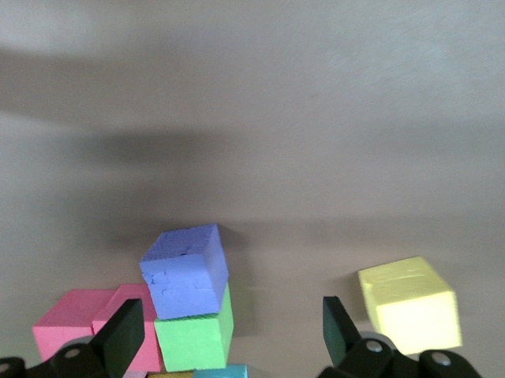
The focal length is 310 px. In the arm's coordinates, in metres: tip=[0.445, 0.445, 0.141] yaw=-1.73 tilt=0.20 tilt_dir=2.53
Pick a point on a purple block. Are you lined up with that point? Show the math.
Purple block: at (185, 269)
Spot straight below the gripper: (254, 207)
Offset right in the picture ≈ -0.055 m
Offset up in the picture ≈ -0.035 m
Picture right, in the arm's axes = (cos(yaw), sin(yaw)) = (cos(-1.73), sin(-1.73)) = (-0.159, -0.987)
Picture up, in the arm's axes = (-sin(yaw), cos(yaw)) = (0.987, -0.159)
Move = offset right * picture right + offset up * picture up = -0.055 * (-0.159, -0.987) + (-0.035) * (0.987, -0.159) = (-0.026, 0.060) m
Target = tip + move = (0.445, 0.445) + (-0.026, 0.060) = (0.419, 0.505) m
Length of the move = sqrt((-0.026)^2 + 0.060^2) = 0.065 m
Lined up (within 0.02 m)? 0.065 >= 0.02, so no
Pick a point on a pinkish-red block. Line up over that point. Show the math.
Pinkish-red block: at (67, 322)
Spot straight below the gripper: (254, 207)
Offset right in the picture ≈ -0.179 m
Offset up in the picture ≈ -0.103 m
Picture right, in the arm's axes = (cos(yaw), sin(yaw)) = (cos(-1.73), sin(-1.73)) = (-0.159, -0.987)
Picture up, in the arm's axes = (-sin(yaw), cos(yaw)) = (0.987, -0.159)
Move = offset right * picture right + offset up * picture up = -0.179 * (-0.159, -0.987) + (-0.103) * (0.987, -0.159) = (-0.073, 0.193) m
Target = tip + move = (0.445, 0.445) + (-0.073, 0.193) = (0.372, 0.638) m
Length of the move = sqrt((-0.073)^2 + 0.193^2) = 0.206 m
Already lined up (within 0.02 m)? 0.206 >= 0.02, so no
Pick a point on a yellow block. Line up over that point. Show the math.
Yellow block: at (411, 303)
Spot straight below the gripper: (254, 207)
Offset right in the picture ≈ 0.137 m
Offset up in the picture ≈ -0.062 m
Picture right, in the arm's axes = (cos(yaw), sin(yaw)) = (cos(-1.73), sin(-1.73)) = (-0.159, -0.987)
Picture up, in the arm's axes = (-sin(yaw), cos(yaw)) = (0.987, -0.159)
Move = offset right * picture right + offset up * picture up = 0.137 * (-0.159, -0.987) + (-0.062) * (0.987, -0.159) = (-0.083, -0.125) m
Target = tip + move = (0.445, 0.445) + (-0.083, -0.125) = (0.362, 0.320) m
Length of the move = sqrt((-0.083)^2 + (-0.125)^2) = 0.150 m
Already lined up (within 0.02 m)? 0.150 >= 0.02, so no
